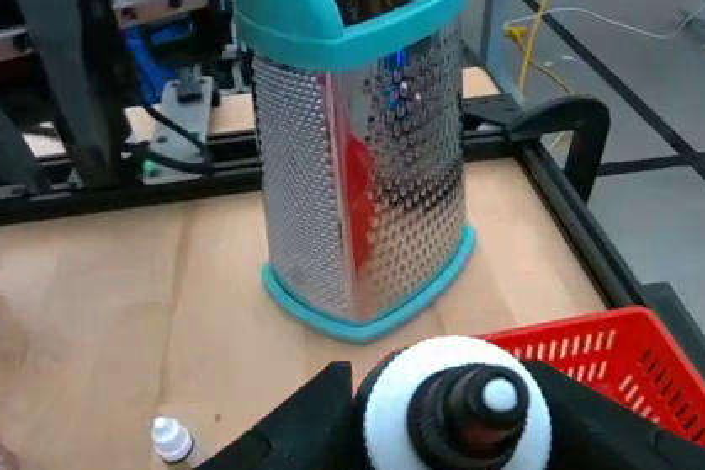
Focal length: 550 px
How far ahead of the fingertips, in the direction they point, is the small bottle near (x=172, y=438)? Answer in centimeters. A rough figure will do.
~13 cm.
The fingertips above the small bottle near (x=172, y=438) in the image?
Yes.
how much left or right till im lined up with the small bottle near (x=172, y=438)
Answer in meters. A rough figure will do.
0.12 m to the left.
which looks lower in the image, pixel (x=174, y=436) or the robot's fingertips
Pixel (x=174, y=436).
